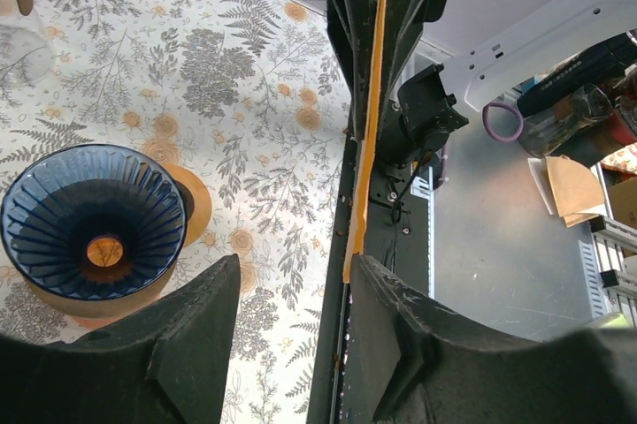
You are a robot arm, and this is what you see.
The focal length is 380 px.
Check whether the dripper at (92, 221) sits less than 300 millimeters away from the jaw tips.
Yes
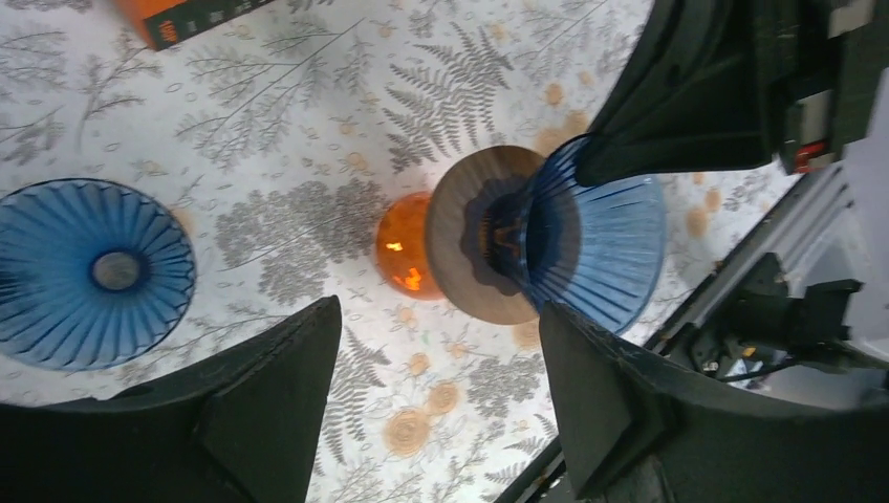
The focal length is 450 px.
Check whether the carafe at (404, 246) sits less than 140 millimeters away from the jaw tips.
No
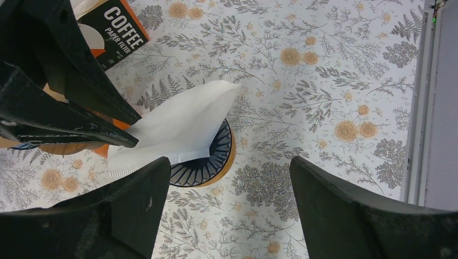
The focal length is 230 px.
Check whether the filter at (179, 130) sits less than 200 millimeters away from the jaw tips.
Yes
